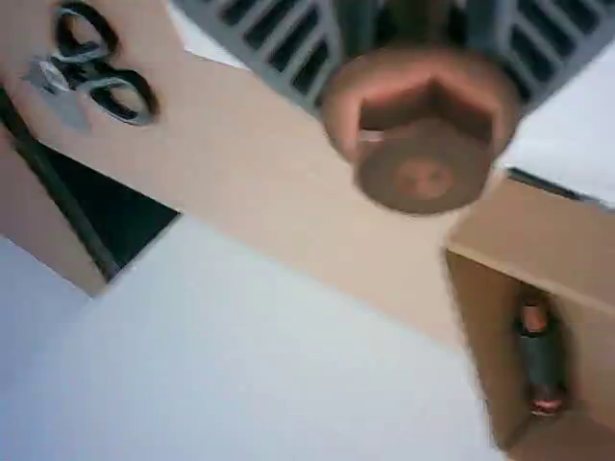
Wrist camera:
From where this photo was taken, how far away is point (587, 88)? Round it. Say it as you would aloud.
Eight centimetres.
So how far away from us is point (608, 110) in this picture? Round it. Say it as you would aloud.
Eight centimetres.
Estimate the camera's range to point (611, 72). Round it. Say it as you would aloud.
Eight centimetres.
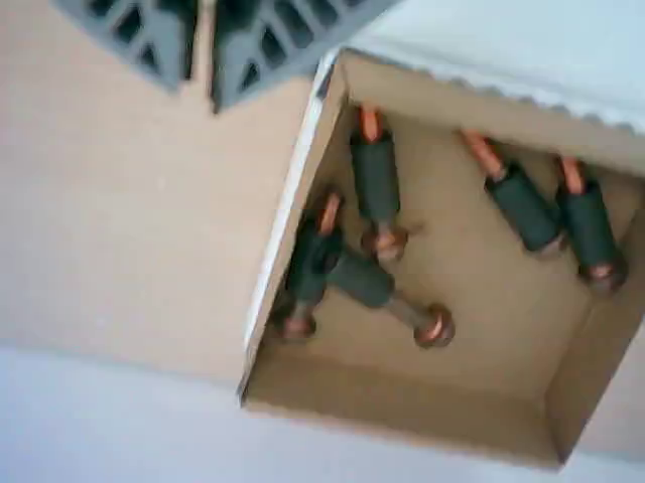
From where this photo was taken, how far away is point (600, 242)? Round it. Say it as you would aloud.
Twenty-seven centimetres.
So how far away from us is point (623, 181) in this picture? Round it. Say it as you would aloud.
Twenty-seven centimetres.
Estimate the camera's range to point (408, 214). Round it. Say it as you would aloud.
Twenty-nine centimetres.
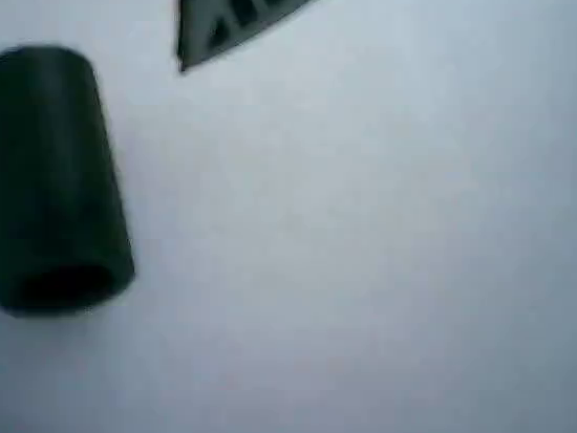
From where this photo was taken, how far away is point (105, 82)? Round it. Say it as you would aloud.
Ten centimetres.
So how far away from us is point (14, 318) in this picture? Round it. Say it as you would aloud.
Ten centimetres.
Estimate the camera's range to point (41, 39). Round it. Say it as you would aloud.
Ten centimetres.
